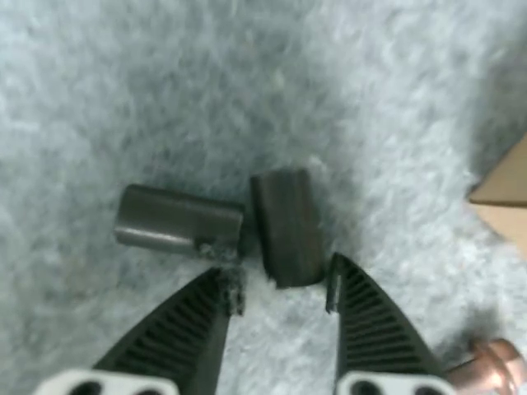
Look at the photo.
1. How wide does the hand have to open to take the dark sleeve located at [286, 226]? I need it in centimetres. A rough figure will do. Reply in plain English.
The dark sleeve located at [286, 226] is roughly 2 centimetres across.
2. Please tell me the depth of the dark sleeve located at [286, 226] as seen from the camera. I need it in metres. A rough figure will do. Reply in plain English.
The camera is separated from the dark sleeve located at [286, 226] by 0.10 metres.
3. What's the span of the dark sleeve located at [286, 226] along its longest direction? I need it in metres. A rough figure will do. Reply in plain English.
The physical length of the dark sleeve located at [286, 226] comes to roughly 0.03 metres.
